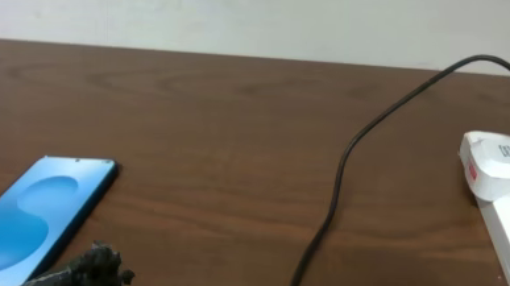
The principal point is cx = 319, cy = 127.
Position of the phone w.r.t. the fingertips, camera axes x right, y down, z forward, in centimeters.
[-21.6, 4.7, 20.3]
